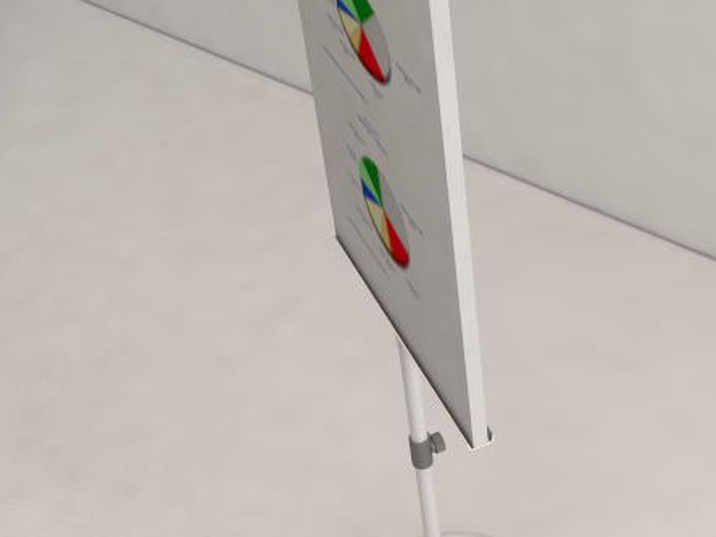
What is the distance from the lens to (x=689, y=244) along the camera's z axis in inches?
171

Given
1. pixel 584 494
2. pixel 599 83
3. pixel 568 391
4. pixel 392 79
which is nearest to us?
pixel 392 79

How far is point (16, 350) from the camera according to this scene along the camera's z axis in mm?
4355

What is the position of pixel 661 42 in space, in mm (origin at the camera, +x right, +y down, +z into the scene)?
(853, -633, 3958)

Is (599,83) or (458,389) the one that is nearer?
(458,389)

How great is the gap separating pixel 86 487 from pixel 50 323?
71 centimetres

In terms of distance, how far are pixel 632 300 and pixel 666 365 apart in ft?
0.92

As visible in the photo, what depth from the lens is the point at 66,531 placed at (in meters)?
3.79

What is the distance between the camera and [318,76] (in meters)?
2.63

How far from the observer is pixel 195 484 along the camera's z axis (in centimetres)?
386

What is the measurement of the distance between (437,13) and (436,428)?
2147mm

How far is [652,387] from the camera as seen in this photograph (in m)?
3.92

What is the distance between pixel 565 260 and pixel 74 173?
1.78 metres

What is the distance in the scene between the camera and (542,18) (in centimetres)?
422

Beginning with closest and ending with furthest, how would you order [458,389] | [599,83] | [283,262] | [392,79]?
[392,79] < [458,389] < [599,83] < [283,262]

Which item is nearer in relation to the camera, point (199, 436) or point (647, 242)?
point (199, 436)

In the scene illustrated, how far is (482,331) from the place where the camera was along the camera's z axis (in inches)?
164

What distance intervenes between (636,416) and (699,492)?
30 centimetres

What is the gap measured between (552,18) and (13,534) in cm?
209

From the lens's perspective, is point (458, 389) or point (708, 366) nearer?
point (458, 389)

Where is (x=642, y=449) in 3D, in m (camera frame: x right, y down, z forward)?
(0.75, 0.47, 3.76)

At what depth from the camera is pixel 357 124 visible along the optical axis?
2473 mm

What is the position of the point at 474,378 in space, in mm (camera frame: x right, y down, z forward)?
(192, 179, 2350)
